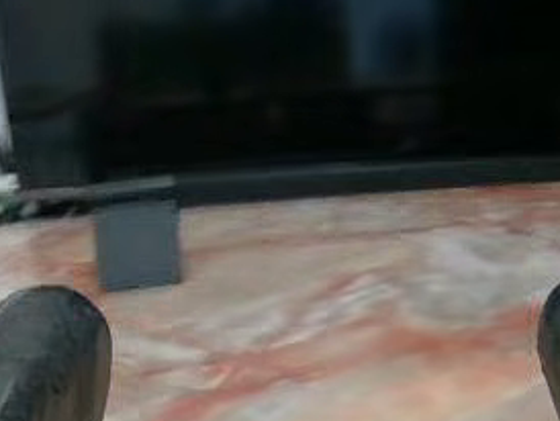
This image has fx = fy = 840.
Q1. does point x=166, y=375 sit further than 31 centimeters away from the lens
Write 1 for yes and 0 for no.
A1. 1

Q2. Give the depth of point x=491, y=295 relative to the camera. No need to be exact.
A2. Approx. 56 centimeters.

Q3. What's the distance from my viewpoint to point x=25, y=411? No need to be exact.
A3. Approx. 7 centimeters.

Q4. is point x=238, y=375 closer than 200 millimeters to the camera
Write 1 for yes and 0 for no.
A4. 0

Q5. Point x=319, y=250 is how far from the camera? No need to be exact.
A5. Approx. 69 centimeters.

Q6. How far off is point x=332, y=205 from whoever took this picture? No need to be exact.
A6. Approx. 84 centimeters.

